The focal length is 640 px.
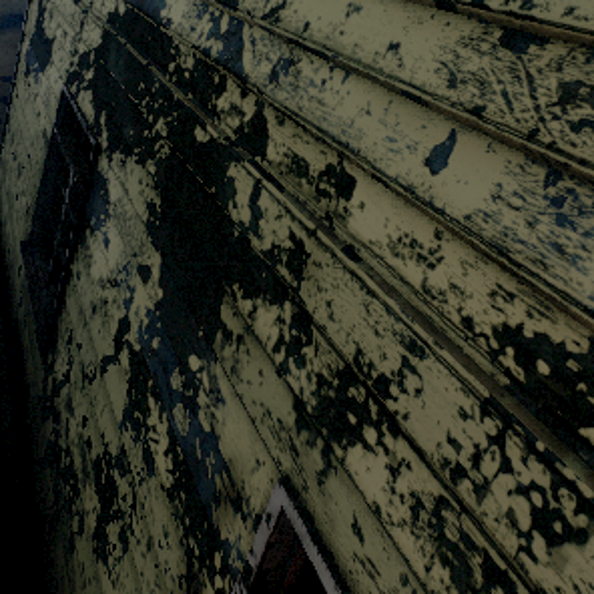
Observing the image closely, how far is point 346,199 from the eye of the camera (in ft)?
5.59

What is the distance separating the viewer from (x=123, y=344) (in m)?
3.11

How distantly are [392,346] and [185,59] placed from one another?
5.83ft

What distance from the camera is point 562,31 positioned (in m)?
1.15

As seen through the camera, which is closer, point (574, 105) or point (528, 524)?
point (574, 105)

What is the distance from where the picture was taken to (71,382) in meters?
3.84

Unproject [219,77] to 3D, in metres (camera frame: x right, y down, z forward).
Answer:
(-0.30, -0.86, 2.38)

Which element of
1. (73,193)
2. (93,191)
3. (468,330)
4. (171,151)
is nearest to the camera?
(468,330)

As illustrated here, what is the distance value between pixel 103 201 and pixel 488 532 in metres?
2.88

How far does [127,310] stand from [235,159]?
1.19 meters

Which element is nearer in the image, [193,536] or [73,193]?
[193,536]

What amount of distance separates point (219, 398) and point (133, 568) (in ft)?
3.42

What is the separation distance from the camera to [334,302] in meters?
1.71

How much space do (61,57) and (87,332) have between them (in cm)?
273

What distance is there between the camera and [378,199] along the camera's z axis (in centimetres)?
160

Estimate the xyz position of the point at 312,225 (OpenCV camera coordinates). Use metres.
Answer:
(0.04, -0.20, 1.80)

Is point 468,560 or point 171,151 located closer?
point 468,560

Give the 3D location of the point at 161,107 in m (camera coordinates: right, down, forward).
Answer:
(-0.64, -0.88, 2.85)

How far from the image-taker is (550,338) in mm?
1221

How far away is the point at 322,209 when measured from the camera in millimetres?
1793

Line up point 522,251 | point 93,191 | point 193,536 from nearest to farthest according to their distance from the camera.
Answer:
1. point 522,251
2. point 193,536
3. point 93,191

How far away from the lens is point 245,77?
2160 mm

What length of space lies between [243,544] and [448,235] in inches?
46.4
